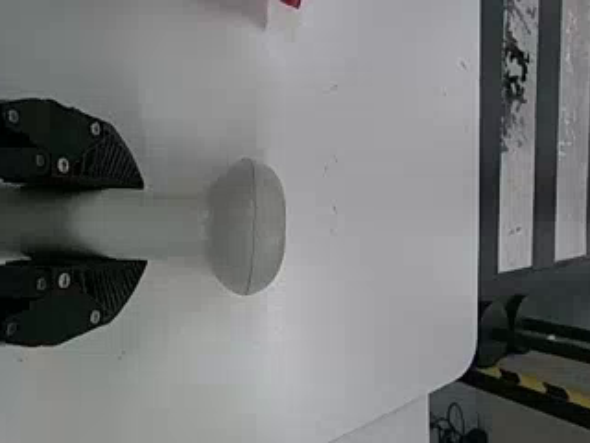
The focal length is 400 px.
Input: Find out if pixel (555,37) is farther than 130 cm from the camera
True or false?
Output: true
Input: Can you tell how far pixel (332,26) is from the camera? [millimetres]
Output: Depth: 298 mm.
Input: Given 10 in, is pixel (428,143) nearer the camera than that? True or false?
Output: false
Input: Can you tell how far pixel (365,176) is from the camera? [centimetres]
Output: 32.5 cm or so.
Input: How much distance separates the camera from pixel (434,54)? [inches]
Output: Roughly 14.9 in.
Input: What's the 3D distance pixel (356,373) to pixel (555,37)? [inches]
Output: Straight line: 113.8 in.
